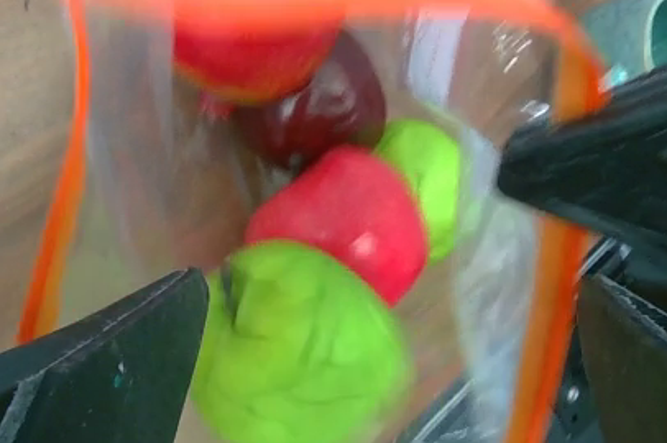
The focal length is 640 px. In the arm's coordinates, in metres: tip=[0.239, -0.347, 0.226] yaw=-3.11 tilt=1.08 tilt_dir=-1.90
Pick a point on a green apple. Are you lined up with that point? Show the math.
Green apple: at (419, 148)
Going straight down, the gripper lands at: (263, 279)
Offset right in the image ≈ 0.103 m
Offset up in the image ≈ 0.064 m
Image right, in the arm's axes = (cos(yaw), sin(yaw)) = (cos(-3.11), sin(-3.11)) = (-1.000, -0.032)
Image up, in the arm's axes = (-sin(yaw), cos(yaw)) = (0.032, -1.000)
Move = offset right × image right + offset up × image up = 0.103 × (-1.000, -0.032) + 0.064 × (0.032, -1.000) = (-0.101, -0.067) m
Goal = tip + move = (0.239, -0.347) + (-0.101, -0.067) = (0.138, -0.414) m
Distance to move = √((-0.101)² + (-0.067)²) = 0.121 m
Lined up (within 0.02 m)? 0.121 ≥ 0.02, so no
